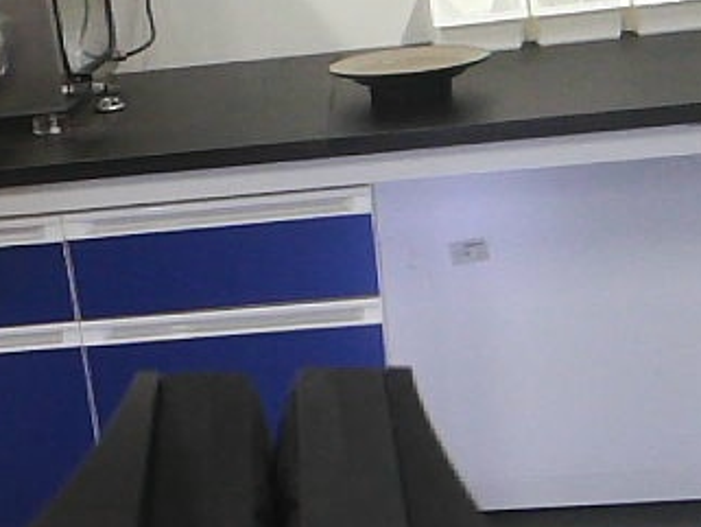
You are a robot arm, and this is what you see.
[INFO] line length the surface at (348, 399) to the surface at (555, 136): 120 cm
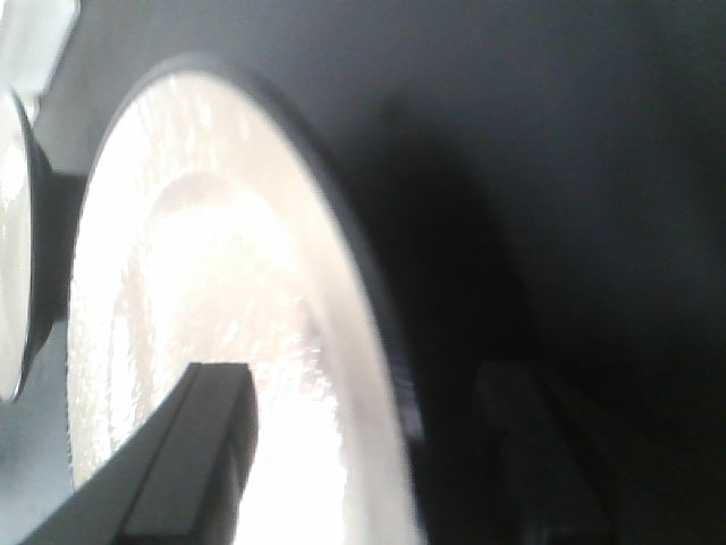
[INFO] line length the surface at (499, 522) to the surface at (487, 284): 6 cm
